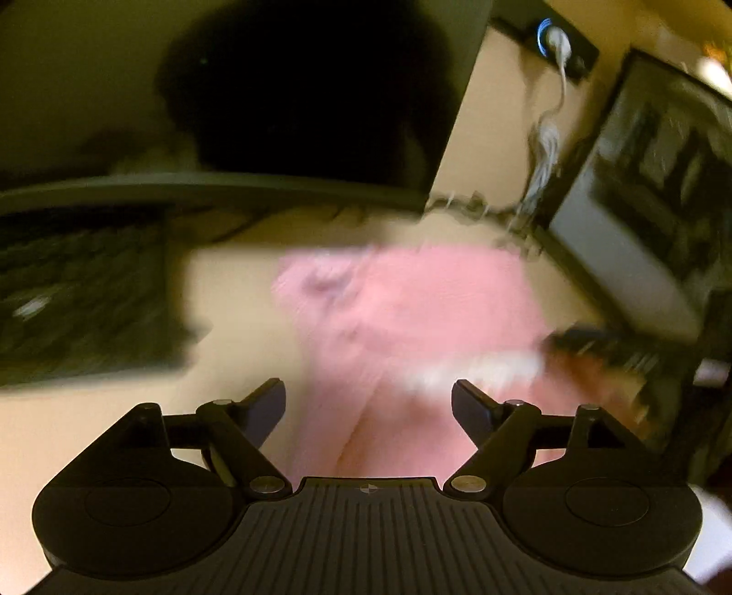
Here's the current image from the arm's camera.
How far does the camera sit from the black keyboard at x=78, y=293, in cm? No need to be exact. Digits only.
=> 16
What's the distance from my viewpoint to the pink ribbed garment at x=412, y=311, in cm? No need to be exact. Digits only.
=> 30
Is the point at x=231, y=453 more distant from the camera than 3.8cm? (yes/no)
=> yes
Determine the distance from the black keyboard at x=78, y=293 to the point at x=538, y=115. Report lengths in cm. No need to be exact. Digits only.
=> 62
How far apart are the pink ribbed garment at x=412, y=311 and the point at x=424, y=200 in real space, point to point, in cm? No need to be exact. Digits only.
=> 10
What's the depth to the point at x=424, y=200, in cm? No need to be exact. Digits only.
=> 25
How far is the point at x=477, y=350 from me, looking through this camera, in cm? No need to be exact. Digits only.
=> 29
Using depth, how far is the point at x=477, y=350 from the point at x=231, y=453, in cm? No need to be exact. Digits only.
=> 26
